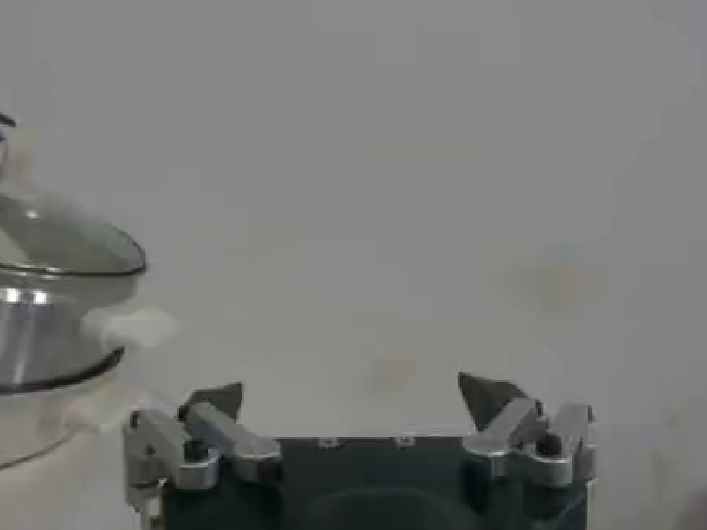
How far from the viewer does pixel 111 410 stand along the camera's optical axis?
0.367m

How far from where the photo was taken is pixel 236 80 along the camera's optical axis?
675 mm

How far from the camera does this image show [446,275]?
68.9cm

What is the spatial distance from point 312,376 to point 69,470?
0.364 meters

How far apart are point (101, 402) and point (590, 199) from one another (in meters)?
0.596

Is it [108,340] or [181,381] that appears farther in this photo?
[181,381]

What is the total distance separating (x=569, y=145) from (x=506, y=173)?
8.5 centimetres

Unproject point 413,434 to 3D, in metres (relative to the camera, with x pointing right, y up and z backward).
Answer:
(0.079, -0.225, -0.707)

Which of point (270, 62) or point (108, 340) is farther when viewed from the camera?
point (270, 62)

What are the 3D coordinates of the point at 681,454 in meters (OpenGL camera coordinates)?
(0.420, -0.242, -0.693)

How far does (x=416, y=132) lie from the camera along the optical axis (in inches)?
26.60

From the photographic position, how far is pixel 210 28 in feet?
2.198

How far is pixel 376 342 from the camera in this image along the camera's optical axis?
69.8 cm

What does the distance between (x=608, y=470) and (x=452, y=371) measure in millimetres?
241

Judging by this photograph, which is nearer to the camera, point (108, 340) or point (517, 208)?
point (108, 340)

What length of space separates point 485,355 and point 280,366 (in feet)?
0.880

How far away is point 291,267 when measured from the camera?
0.692 meters

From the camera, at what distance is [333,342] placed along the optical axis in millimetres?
699

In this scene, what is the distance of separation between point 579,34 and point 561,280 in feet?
0.999

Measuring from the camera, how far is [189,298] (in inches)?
27.39

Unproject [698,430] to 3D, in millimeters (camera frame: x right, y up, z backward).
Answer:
(439, -210, -691)
